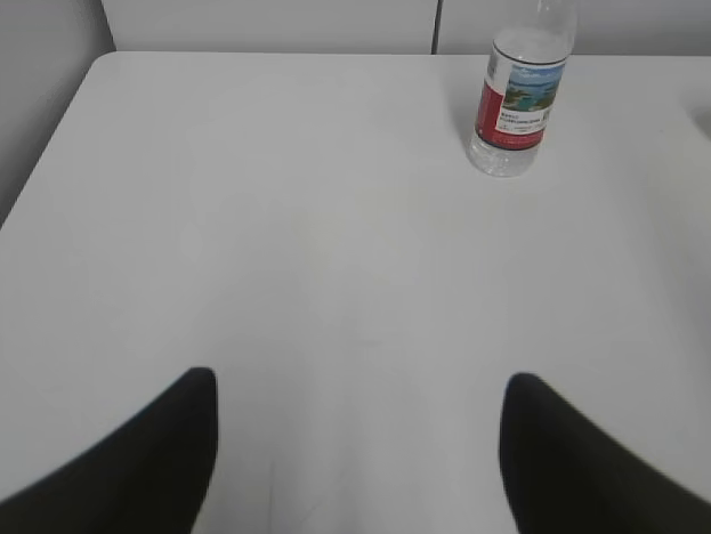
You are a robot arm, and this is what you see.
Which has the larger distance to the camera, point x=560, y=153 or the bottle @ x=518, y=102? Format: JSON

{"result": "point x=560, y=153"}

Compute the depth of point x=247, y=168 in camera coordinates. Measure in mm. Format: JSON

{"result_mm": 555}

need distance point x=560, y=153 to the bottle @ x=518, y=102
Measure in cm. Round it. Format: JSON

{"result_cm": 11}

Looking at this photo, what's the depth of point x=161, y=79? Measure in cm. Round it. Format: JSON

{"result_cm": 67}

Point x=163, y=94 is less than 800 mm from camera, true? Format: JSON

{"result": true}

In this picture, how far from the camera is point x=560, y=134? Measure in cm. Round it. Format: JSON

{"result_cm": 60}

